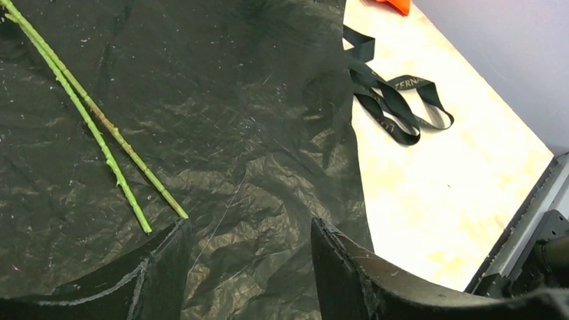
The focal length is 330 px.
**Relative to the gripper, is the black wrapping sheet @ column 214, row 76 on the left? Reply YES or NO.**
YES.

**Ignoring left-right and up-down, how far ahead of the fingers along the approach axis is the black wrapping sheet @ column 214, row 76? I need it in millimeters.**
223

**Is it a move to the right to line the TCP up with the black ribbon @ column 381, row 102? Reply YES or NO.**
YES.

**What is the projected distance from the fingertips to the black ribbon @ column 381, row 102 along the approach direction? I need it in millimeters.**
269

